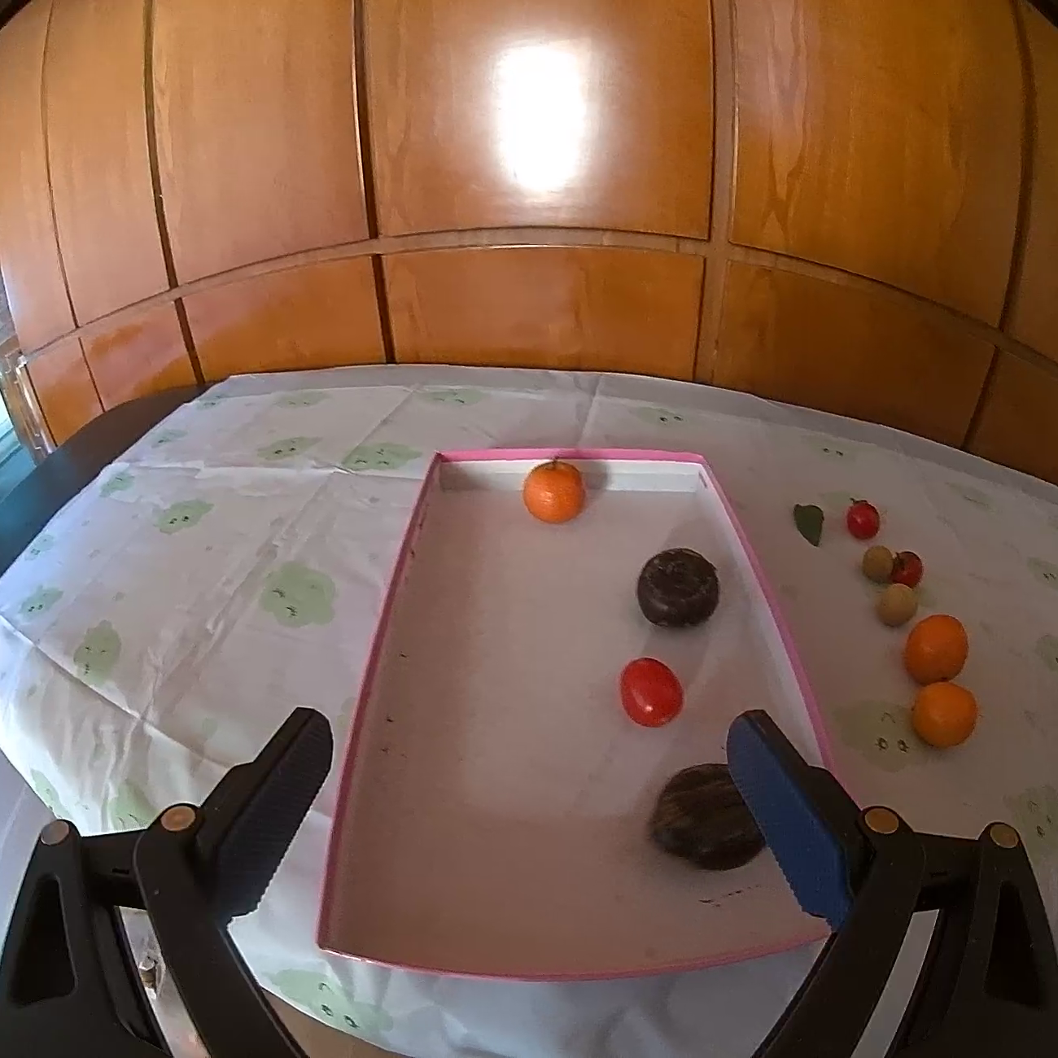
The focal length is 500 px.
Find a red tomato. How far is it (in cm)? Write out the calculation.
Pixel: (651, 692)
Edges: (651, 657), (651, 727)
Span in the image = 727 - 657 = 70 px
Real span ≈ 3.0 cm
Depth = focal length · real span / span in the image = 500 · 3.0 / 70 = 21.4 cm
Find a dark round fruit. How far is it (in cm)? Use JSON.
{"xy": [677, 587], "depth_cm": 24.4}
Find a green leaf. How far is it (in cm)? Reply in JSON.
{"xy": [810, 523], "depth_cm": 31.8}
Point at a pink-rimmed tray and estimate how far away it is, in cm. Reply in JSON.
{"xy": [378, 652], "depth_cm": 21.7}
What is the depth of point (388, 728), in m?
0.213
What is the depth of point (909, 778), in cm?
18.0
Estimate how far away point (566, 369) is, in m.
0.554
